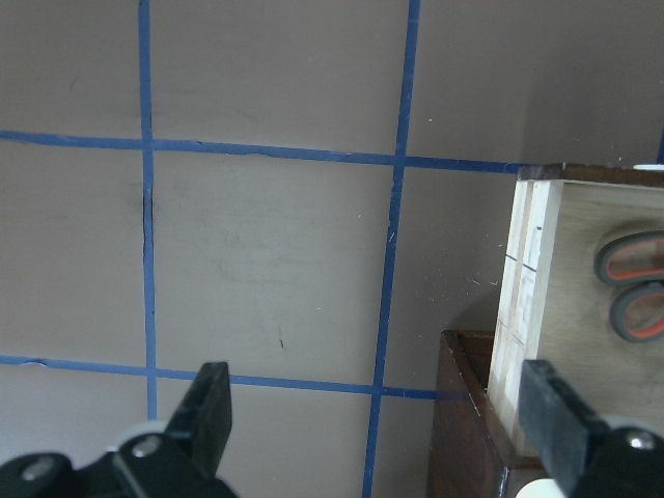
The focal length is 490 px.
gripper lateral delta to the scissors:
right 191 mm
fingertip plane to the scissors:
191 mm
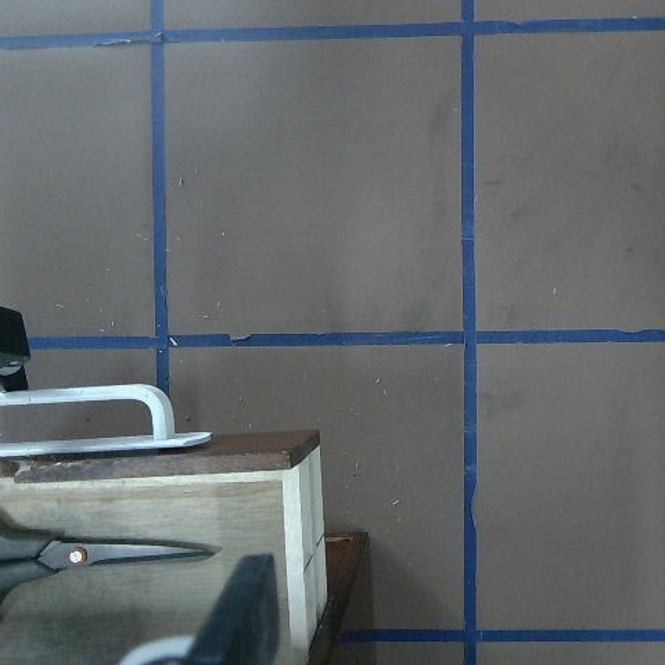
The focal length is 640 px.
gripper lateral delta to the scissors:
left 224 mm
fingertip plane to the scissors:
162 mm
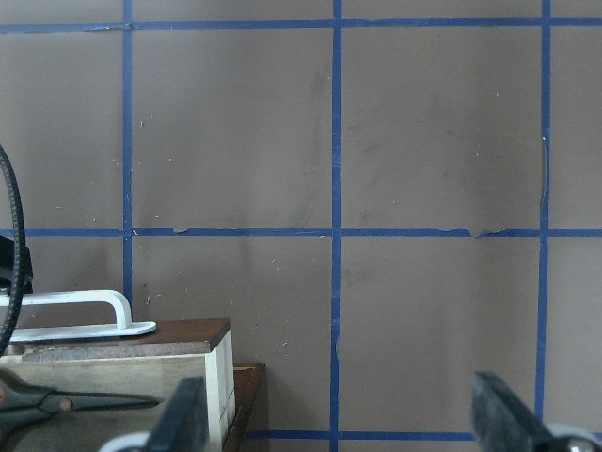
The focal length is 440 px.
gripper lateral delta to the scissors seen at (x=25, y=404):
left 224 mm
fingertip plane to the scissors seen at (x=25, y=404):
158 mm
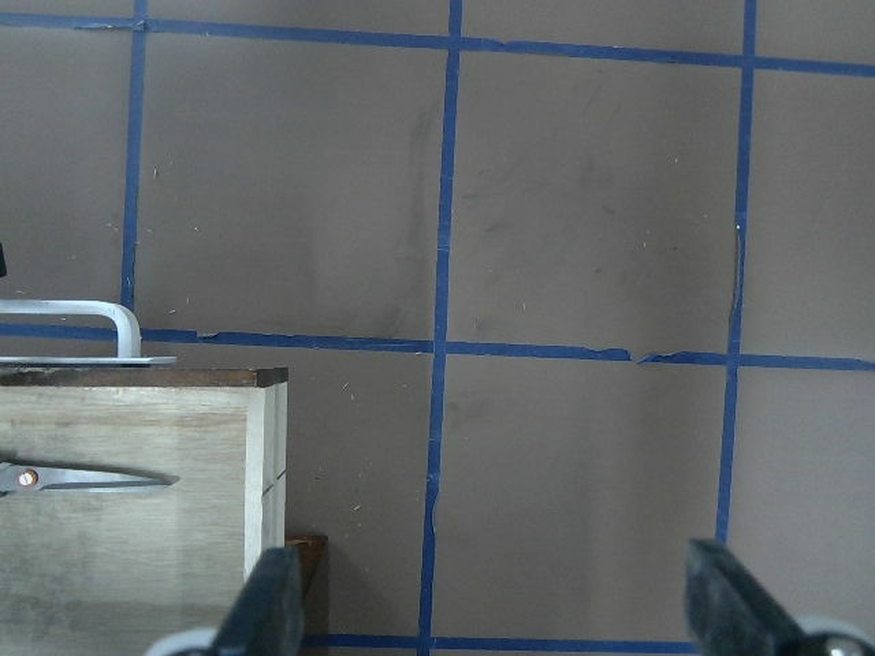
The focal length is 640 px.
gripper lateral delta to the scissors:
left 250 mm
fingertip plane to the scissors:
189 mm
